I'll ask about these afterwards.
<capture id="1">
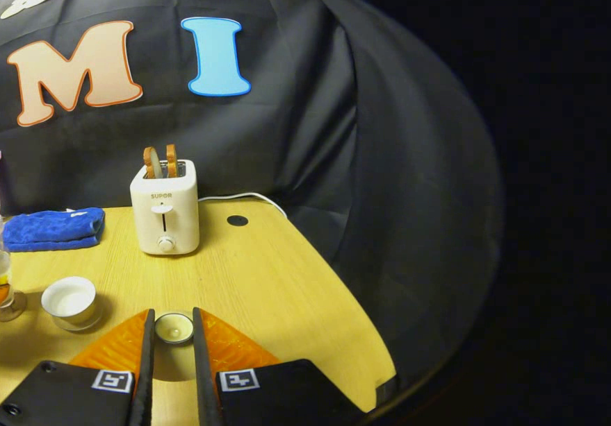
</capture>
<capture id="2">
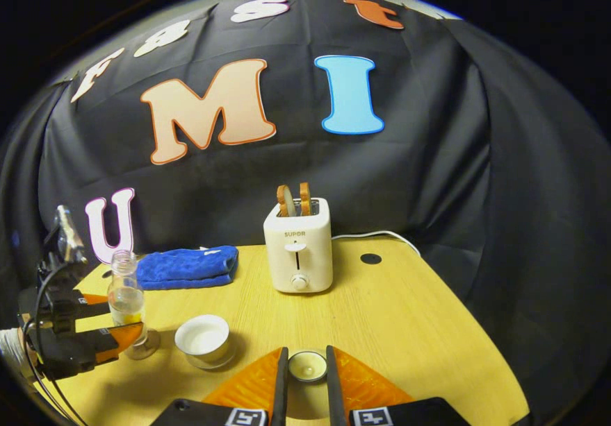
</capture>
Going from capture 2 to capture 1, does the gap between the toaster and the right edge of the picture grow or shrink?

Grow

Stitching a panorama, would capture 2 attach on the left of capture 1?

Yes

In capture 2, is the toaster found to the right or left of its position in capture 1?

Right

